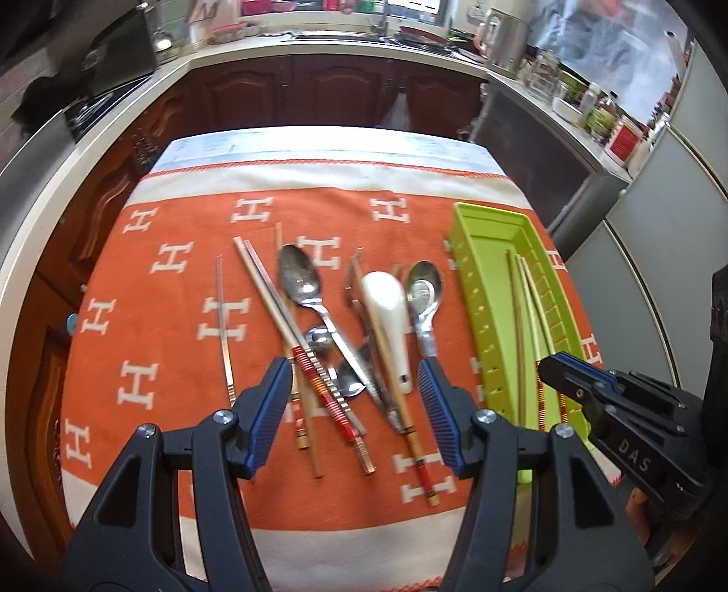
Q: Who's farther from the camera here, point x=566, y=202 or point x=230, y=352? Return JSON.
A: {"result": "point x=566, y=202"}
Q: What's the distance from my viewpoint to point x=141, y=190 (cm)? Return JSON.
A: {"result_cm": 33.0}
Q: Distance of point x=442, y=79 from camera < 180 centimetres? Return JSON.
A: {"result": true}
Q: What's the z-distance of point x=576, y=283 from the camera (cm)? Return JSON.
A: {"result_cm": 60.6}
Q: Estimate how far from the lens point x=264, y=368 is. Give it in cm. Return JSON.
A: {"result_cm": 22.7}
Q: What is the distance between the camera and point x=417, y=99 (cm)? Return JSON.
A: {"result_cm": 87.1}
